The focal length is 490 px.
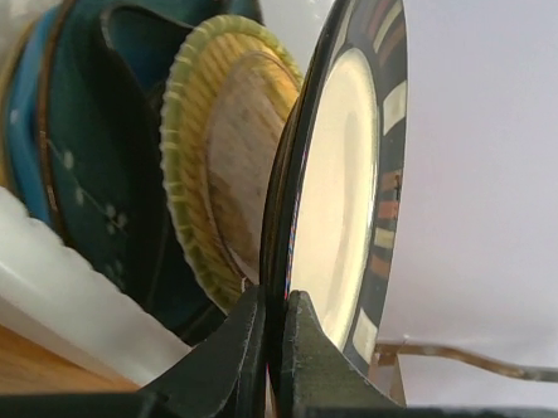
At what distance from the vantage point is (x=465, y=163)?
500 millimetres

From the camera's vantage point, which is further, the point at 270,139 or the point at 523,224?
the point at 523,224

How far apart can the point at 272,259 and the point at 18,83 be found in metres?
0.155

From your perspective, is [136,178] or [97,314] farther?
[136,178]

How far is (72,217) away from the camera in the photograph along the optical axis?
20.3cm

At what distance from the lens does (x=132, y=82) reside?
0.205m

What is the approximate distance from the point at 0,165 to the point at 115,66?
79 mm

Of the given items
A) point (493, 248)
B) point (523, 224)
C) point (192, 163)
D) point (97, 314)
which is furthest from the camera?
point (493, 248)

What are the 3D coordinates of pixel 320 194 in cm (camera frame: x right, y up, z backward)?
(1.7, 0.6, -20.1)

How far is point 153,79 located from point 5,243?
0.434 feet

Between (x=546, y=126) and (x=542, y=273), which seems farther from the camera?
(x=542, y=273)

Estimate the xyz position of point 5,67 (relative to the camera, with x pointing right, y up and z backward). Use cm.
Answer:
(-13.6, 7.1, -25.1)

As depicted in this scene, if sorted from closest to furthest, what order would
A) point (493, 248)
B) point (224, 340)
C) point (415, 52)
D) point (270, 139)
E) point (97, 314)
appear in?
point (224, 340), point (97, 314), point (270, 139), point (415, 52), point (493, 248)

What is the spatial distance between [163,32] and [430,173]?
1.194 ft

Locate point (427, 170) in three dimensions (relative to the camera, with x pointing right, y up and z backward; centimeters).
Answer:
(15.9, 4.1, -51.8)

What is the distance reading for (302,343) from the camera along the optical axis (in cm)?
9.8

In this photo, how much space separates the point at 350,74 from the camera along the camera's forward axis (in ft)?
0.635

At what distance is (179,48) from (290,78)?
0.103m

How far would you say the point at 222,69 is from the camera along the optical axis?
25.8cm

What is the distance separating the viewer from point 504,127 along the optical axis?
1.493 feet

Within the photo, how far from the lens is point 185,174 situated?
0.221 m

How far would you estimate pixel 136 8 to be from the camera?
0.209 metres

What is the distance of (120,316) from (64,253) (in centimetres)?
2.5
